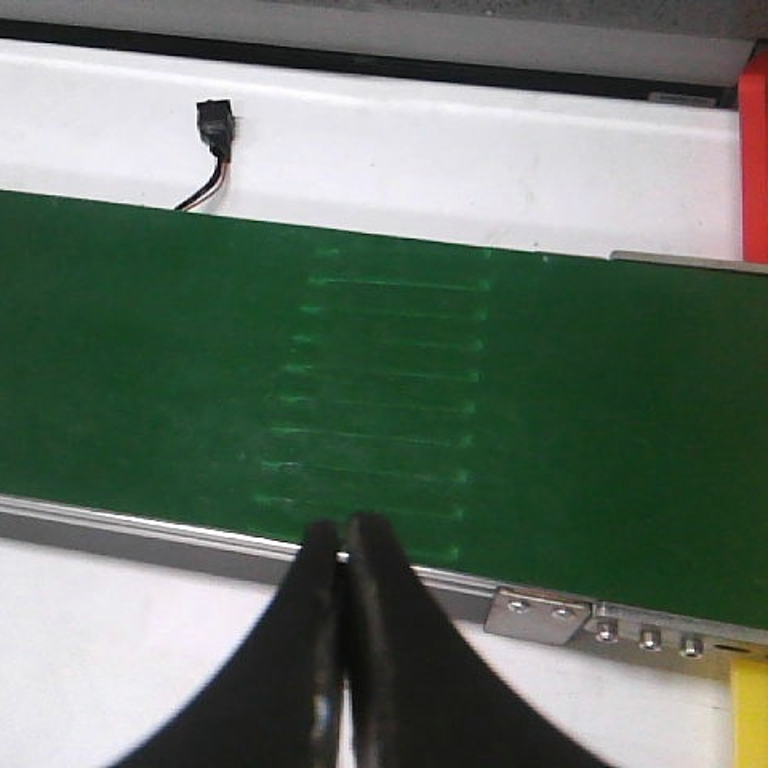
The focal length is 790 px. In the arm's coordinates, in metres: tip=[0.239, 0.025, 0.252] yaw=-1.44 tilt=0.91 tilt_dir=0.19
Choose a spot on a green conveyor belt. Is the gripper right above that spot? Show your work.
Green conveyor belt: pixel (564, 423)
Where the gripper would land: (406, 734)
Error right in the image ≈ 0.068 m
Error up in the image ≈ 0.108 m
Image right, in the arm's axes = (cos(yaw), sin(yaw)) = (cos(-1.44), sin(-1.44)) = (0.130, -0.991)
Image up, in the arm's axes = (-sin(yaw), cos(yaw)) = (0.991, 0.130)
Move = error right × image right + error up × image up = 0.068 × (0.130, -0.991) + 0.108 × (0.991, 0.130) = (0.116, -0.053) m
Goal = tip + move = (0.239, 0.025) + (0.116, -0.053) = (0.355, -0.028) m
Length of the move = √(0.116² + (-0.053)²) = 0.128 m
Lined up (within 0.02 m)? 0.128 ≥ 0.02, so no
